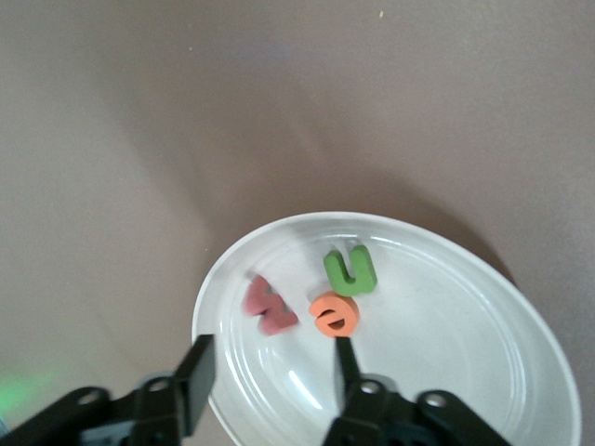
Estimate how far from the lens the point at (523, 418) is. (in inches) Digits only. 7
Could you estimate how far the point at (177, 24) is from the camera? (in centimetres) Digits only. 19
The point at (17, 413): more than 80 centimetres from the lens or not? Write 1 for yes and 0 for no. 0
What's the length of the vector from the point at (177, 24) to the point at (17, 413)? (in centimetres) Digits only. 45
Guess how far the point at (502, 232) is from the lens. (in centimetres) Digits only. 16
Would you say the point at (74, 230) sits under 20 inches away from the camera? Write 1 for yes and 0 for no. 1
